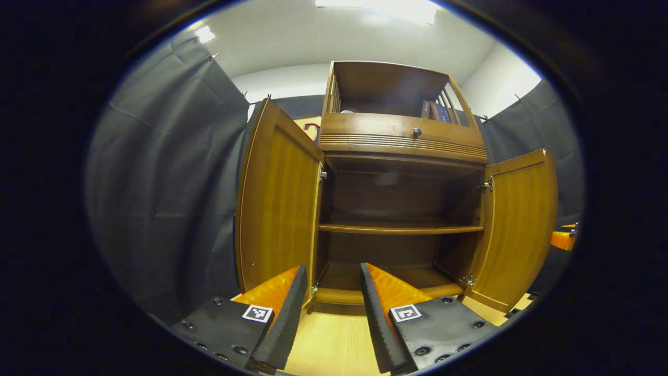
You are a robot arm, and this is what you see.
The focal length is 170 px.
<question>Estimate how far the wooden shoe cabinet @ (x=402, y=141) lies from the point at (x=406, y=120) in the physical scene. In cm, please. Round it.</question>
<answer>9 cm</answer>
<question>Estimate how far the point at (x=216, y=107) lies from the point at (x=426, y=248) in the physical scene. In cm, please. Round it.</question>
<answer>144 cm</answer>
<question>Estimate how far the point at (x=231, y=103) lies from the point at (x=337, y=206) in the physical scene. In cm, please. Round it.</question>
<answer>101 cm</answer>
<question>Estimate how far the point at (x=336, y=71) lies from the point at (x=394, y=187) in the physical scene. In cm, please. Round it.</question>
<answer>74 cm</answer>
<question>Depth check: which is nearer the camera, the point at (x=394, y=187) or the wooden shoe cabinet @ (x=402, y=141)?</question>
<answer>The wooden shoe cabinet @ (x=402, y=141)</answer>
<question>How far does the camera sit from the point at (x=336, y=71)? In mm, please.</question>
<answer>651 mm</answer>
